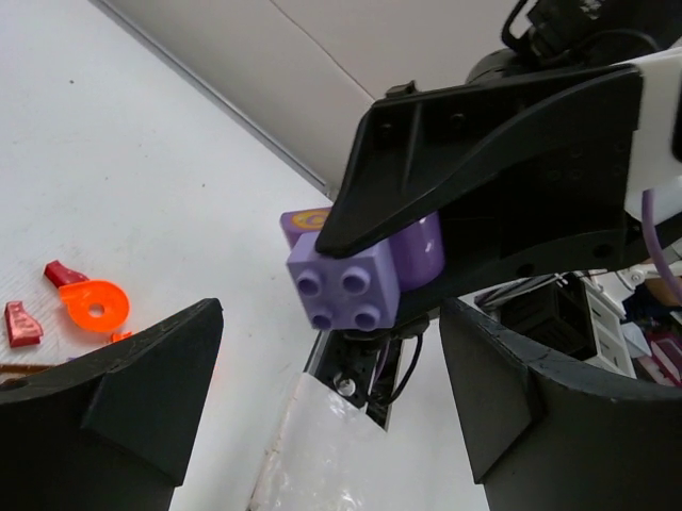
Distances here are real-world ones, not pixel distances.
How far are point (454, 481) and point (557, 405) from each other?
0.53 m

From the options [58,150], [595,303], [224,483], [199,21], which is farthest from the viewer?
[595,303]

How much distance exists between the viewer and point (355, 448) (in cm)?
45.3

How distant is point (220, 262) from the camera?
0.48m

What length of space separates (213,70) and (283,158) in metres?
0.18

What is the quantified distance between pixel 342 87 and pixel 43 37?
39.7 cm

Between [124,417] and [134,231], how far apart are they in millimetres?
396

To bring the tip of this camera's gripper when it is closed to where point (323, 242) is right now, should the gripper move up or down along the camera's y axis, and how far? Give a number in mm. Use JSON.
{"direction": "up", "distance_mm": 23}

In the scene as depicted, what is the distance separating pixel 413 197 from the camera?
5.55 inches

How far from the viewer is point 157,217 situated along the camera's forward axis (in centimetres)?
46.1

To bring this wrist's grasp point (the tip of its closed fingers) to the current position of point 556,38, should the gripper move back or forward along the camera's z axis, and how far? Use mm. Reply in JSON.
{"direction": "forward", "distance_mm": 59}

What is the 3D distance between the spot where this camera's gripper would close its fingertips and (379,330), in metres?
0.02

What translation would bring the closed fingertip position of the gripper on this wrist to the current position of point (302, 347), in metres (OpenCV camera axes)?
(-0.043, 0.085, 0.340)

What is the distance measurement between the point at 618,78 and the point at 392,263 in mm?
98

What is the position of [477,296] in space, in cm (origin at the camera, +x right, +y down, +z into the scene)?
(25.9, 6.8, 80.6)

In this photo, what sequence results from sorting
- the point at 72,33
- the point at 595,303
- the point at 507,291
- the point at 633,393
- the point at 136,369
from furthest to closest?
the point at 595,303 → the point at 507,291 → the point at 72,33 → the point at 136,369 → the point at 633,393

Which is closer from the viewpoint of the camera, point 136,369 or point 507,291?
point 136,369

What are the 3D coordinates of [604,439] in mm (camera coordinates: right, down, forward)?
(35, 24, 55)

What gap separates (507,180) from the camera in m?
0.18

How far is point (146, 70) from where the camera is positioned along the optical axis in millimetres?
586

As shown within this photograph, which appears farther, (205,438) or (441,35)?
(441,35)

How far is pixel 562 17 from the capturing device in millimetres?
205

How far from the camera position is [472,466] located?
0.11 m

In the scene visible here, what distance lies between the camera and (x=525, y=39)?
0.23 meters

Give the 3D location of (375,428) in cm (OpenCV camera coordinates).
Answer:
(3.7, 19.5, 48.6)

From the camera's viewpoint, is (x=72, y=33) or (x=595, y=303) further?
(x=595, y=303)

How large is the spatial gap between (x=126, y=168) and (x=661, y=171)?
48.9 centimetres
